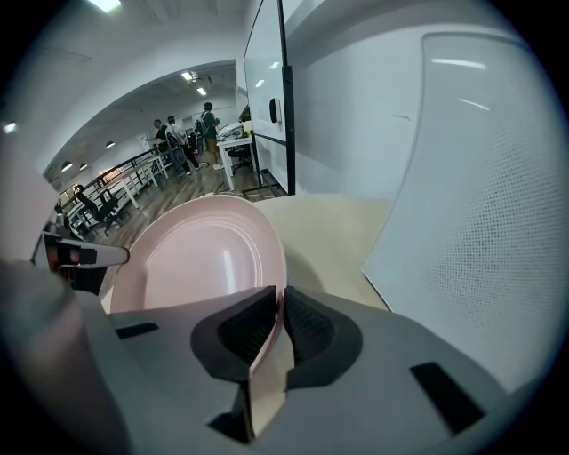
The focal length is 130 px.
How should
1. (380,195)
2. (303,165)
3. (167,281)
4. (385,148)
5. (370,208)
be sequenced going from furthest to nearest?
(303,165) → (380,195) → (385,148) → (370,208) → (167,281)

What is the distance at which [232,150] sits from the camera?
2592mm

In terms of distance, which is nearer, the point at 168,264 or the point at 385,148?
the point at 168,264

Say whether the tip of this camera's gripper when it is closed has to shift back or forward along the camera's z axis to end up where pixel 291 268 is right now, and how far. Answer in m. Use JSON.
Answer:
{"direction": "forward", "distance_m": 0.091}

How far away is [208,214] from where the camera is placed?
18.2 cm

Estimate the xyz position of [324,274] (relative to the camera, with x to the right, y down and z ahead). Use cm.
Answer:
(6.4, 7.5, 18.5)

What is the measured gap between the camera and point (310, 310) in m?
0.07

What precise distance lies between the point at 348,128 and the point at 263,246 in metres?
0.72

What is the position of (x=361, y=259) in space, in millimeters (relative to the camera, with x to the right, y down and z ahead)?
(130, 60, 196)

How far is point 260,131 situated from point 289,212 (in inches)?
41.92

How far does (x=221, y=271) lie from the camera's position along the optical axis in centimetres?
14.7

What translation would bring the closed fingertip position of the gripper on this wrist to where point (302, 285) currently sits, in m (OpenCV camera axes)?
(0.036, 0.033, 0.068)

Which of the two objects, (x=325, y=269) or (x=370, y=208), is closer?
(x=325, y=269)

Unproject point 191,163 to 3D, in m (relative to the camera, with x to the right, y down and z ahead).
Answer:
(-2.808, -1.887, 3.533)

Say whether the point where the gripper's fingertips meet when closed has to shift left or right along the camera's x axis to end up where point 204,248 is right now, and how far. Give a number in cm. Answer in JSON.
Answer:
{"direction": "left", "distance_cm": 9.3}

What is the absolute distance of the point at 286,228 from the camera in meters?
0.27

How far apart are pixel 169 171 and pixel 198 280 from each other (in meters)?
4.88

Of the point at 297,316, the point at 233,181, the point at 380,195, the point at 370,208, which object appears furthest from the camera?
the point at 233,181

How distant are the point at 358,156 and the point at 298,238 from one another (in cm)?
56.5

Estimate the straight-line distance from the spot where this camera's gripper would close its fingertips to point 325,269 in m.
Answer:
0.11

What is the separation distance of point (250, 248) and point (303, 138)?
3.583ft

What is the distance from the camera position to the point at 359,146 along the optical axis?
1.698 ft

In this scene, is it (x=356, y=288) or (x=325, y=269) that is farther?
(x=325, y=269)

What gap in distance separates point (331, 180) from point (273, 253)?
2.630 ft

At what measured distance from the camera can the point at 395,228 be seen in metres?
0.10

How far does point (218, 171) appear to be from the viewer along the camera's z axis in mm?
2952

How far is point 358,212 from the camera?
0.955 ft
